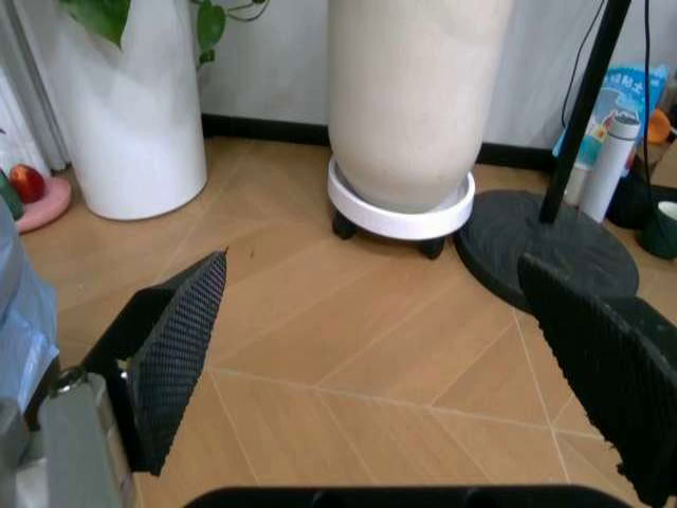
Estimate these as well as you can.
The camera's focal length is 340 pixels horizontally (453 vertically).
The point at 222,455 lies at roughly 525 mm from the camera.
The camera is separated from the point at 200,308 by 99 mm.
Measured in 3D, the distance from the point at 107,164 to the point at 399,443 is 834 mm.
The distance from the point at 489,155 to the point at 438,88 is 670 mm.
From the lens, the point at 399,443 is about 548 mm away.
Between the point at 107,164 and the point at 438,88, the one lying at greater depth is the point at 107,164.
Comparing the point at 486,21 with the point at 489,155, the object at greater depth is the point at 489,155.
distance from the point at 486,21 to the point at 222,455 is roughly 723 mm
